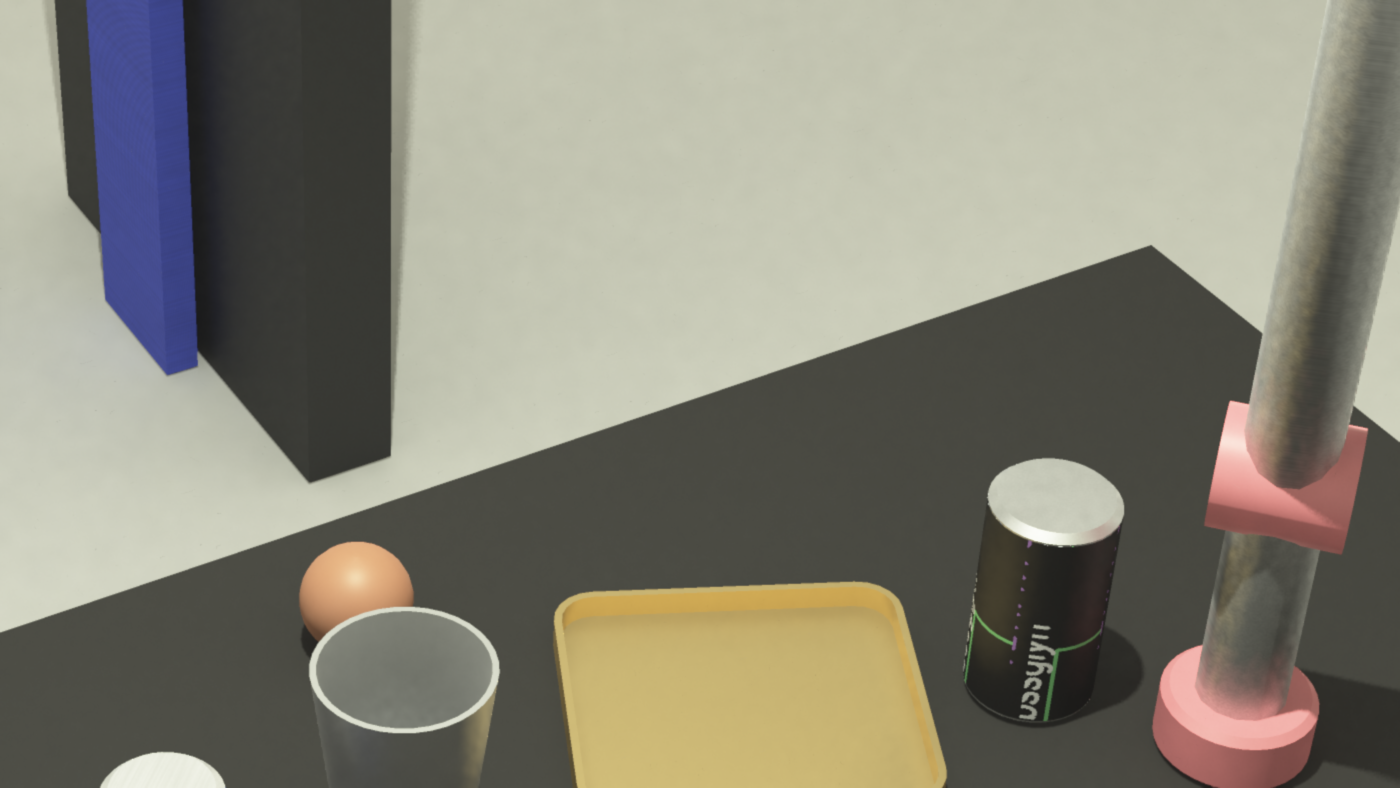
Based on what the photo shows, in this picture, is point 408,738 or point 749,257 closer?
point 408,738

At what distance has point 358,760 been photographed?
1.44 meters

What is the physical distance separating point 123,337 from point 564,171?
56.3 centimetres

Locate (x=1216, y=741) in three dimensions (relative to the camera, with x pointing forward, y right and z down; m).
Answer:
(1.570, 0.249, 0.168)

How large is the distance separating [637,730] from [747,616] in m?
0.10

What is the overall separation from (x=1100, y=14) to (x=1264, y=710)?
2.48 m

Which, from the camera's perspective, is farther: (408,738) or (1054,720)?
(1054,720)

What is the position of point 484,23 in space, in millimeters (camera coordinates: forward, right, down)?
(3871, -257, -441)

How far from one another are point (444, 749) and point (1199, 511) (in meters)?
0.51

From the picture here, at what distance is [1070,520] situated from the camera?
1555mm

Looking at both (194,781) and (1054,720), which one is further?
(1054,720)

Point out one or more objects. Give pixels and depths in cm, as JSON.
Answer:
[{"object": "can", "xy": [1042, 589], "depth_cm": 156.4}]

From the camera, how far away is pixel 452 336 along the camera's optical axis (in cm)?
336.0

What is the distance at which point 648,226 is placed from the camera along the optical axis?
3.54m

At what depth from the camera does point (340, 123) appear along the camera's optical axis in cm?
292.6

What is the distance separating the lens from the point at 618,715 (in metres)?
1.60

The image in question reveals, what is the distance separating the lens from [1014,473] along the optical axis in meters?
1.58

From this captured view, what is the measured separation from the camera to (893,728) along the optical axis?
160.7cm
